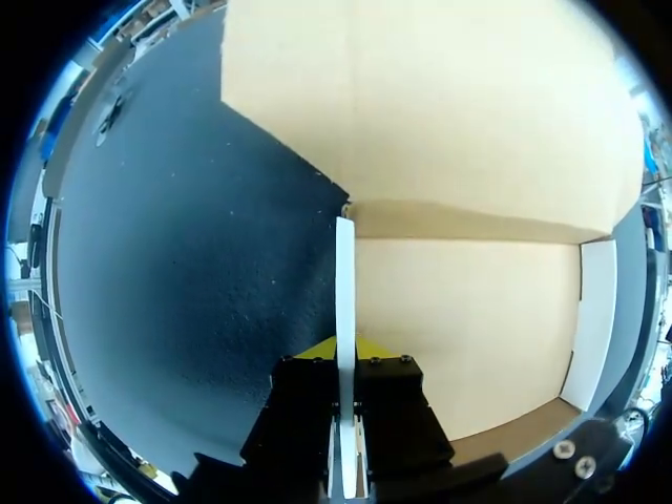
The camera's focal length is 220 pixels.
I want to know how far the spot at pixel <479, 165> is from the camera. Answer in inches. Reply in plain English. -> Measured from the camera, the spot at pixel <479, 165> is 4.3 in away.
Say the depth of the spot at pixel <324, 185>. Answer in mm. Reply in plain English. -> The spot at pixel <324, 185> lies at roughly 109 mm from the camera.
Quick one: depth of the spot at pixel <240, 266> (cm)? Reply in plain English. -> The distance from the camera to the spot at pixel <240, 266> is 10.8 cm.
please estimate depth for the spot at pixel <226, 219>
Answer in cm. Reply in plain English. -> The z-distance from the camera to the spot at pixel <226, 219> is 10.9 cm.
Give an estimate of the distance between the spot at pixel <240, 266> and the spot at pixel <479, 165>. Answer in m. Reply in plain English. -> The actual distance between the spot at pixel <240, 266> and the spot at pixel <479, 165> is close to 0.150 m.
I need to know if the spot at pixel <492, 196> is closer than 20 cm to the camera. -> Yes.
